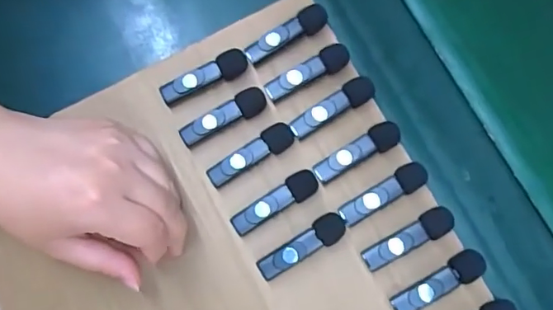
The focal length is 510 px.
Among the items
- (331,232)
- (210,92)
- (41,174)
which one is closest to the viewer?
(41,174)

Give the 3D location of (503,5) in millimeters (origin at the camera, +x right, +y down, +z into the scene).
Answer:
(179, -118, 405)

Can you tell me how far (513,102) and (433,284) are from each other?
154mm

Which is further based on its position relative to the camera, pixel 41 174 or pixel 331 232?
pixel 331 232

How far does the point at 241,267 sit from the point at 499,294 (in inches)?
6.79

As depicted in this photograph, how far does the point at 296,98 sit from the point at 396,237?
0.398 ft

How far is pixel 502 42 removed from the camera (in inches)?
15.57

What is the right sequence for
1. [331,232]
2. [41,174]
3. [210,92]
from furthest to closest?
[210,92], [331,232], [41,174]

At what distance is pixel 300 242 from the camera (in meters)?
0.337

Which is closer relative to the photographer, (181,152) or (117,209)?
(117,209)

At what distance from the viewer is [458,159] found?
14.40 inches

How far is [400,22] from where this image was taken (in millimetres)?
394

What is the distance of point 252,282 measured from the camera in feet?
1.142

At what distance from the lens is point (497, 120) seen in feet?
1.244

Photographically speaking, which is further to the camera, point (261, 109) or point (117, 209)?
point (261, 109)

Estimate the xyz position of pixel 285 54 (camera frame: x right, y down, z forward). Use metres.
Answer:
(0.007, -0.074, 0.377)

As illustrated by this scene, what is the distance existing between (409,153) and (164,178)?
17.0cm

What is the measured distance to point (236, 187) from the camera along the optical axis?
1.183 feet

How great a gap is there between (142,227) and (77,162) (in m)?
0.050

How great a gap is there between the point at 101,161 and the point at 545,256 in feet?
0.984

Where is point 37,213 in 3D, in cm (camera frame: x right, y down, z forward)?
(-12.9, 3.2, 27.5)

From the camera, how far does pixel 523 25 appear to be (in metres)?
0.399

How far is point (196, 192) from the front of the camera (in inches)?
14.21
